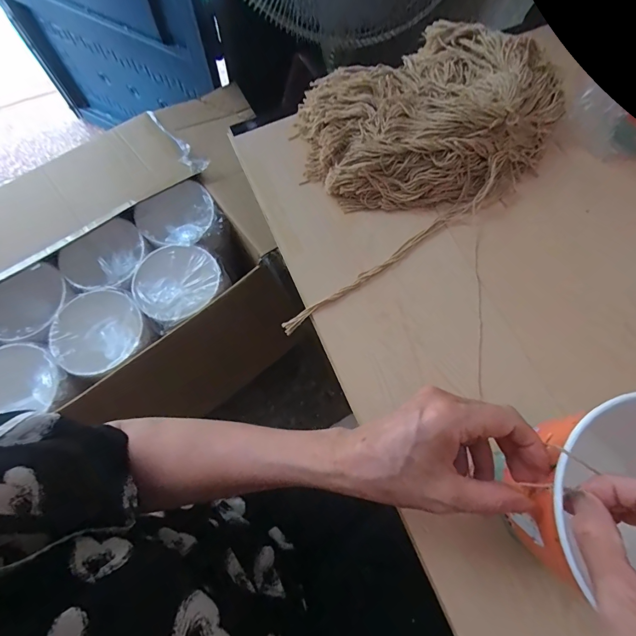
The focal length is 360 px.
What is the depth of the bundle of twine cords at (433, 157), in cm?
44.1
